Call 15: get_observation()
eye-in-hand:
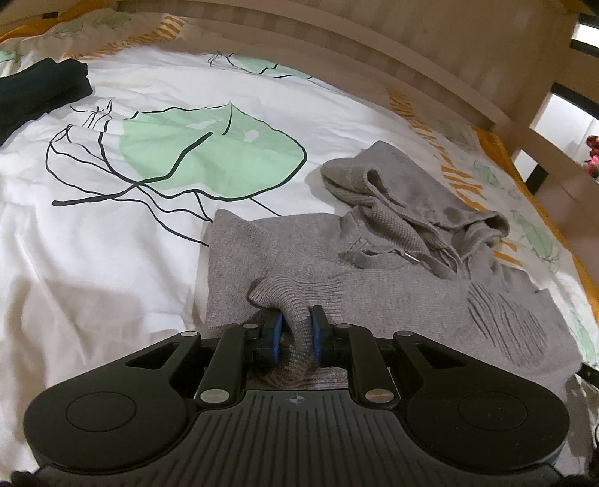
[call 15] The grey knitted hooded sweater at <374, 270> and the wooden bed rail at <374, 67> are 969 mm apart.
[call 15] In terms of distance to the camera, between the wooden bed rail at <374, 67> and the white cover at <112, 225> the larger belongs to the wooden bed rail.
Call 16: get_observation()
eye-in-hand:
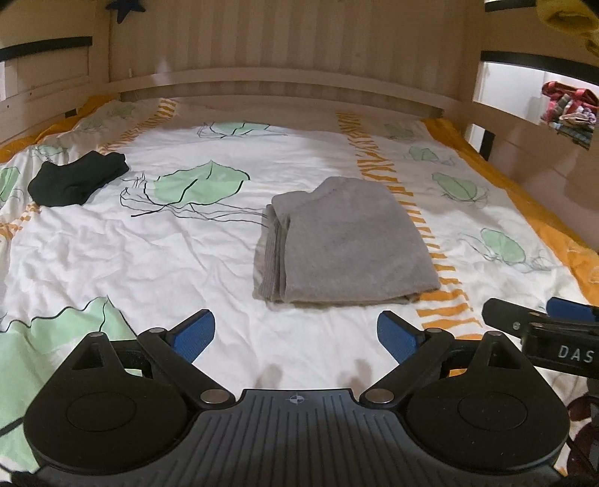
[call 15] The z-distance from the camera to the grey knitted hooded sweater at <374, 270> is 169 mm.
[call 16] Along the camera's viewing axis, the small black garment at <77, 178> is 466 mm out.
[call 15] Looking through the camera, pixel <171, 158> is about 217 mm away.
